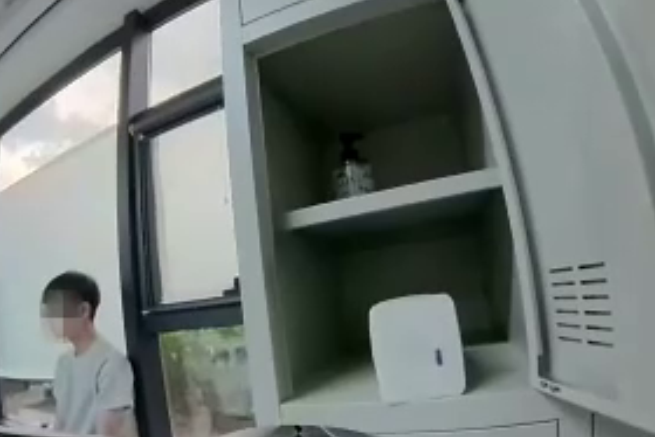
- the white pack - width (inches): 3.1
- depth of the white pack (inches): 11.6
